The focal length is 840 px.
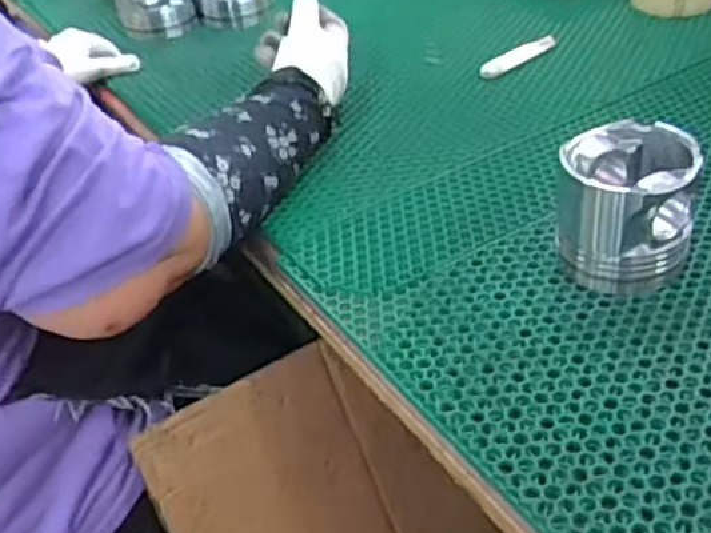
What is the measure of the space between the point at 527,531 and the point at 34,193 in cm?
36.8

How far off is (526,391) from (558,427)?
1.37 inches

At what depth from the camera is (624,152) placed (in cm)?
60.0

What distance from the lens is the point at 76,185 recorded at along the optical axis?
56.0cm

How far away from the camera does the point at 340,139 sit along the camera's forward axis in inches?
30.80

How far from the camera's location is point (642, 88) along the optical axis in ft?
2.622

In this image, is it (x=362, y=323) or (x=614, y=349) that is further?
(x=362, y=323)

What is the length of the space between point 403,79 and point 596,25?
0.234m

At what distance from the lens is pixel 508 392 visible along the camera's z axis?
52.6 centimetres

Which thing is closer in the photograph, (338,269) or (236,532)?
(338,269)

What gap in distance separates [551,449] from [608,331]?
0.112 m

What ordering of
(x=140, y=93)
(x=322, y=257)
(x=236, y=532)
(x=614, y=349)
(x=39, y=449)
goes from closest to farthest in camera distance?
(x=614, y=349), (x=322, y=257), (x=39, y=449), (x=236, y=532), (x=140, y=93)

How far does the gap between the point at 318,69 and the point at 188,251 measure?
258 mm

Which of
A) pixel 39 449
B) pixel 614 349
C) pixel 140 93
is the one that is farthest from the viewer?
pixel 140 93

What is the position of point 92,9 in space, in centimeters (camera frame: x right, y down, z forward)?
(-34.2, -33.5, 114.9)

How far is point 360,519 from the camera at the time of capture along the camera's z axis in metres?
0.880

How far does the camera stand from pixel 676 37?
34.10 inches

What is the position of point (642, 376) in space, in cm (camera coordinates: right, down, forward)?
(18.3, 7.0, 51.9)

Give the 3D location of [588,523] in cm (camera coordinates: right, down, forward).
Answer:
(12.8, 14.0, 44.3)

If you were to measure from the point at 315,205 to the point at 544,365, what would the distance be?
25.9 centimetres

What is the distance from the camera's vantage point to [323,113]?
0.749m

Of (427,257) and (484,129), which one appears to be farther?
(484,129)

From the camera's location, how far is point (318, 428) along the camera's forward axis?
851 mm
